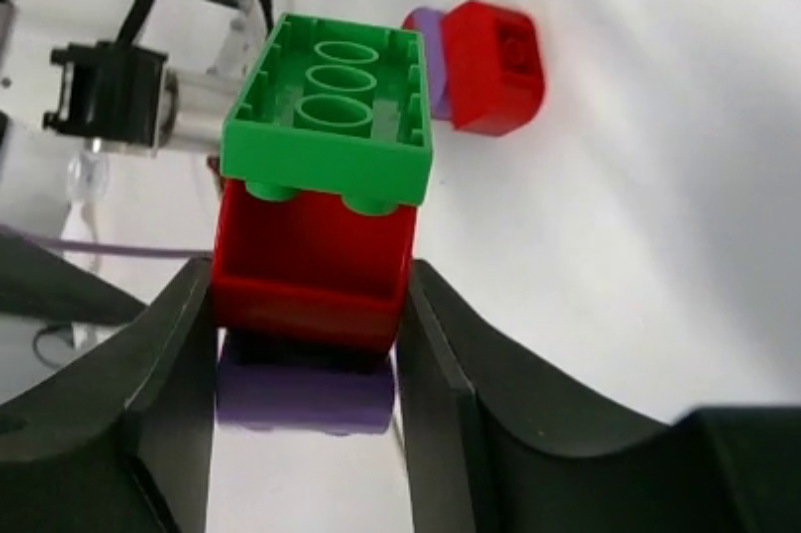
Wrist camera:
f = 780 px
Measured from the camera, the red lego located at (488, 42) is 379 mm away.
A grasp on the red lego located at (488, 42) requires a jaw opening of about 46 mm.
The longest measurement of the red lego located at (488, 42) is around 65 mm.
